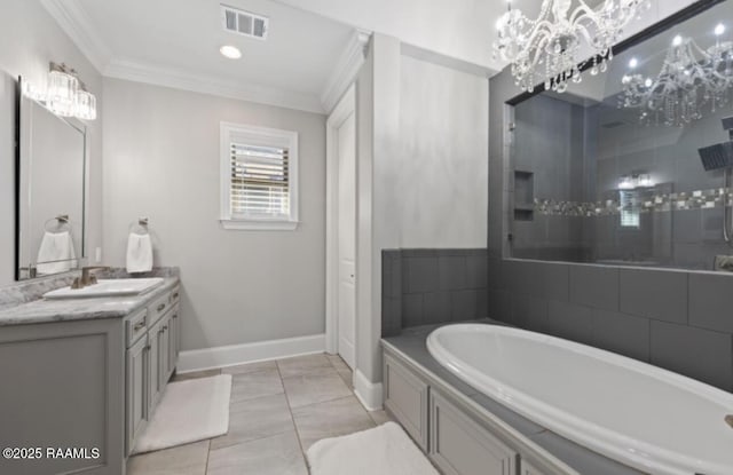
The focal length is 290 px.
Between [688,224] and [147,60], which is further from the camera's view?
[147,60]

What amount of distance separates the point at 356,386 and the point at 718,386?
77.8 inches

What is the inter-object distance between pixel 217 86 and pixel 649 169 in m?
3.41

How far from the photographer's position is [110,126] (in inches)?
93.4

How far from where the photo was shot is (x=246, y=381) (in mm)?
2414

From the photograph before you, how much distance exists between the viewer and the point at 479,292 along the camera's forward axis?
255cm

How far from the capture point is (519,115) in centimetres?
248

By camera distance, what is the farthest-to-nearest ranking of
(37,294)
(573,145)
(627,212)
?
1. (573,145)
2. (627,212)
3. (37,294)

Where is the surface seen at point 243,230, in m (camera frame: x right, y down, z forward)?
(-1.18, -0.07, 2.77)

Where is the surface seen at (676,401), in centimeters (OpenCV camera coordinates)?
(137, 73, 129)

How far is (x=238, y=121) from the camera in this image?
2.75 m

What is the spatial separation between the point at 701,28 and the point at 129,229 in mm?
4004

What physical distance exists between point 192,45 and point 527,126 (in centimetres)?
276

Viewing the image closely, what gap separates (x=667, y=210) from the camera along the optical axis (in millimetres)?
1764

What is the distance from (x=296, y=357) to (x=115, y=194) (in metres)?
2.13

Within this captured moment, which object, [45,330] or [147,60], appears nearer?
[45,330]

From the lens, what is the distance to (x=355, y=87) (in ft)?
7.60

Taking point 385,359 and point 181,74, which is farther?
point 181,74

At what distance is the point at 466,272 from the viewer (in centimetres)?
250

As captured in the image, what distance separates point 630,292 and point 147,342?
279 centimetres

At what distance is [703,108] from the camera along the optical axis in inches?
64.4

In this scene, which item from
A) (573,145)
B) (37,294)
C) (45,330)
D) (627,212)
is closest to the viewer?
(45,330)

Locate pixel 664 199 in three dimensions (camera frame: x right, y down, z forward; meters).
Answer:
(1.83, -0.23, 1.79)
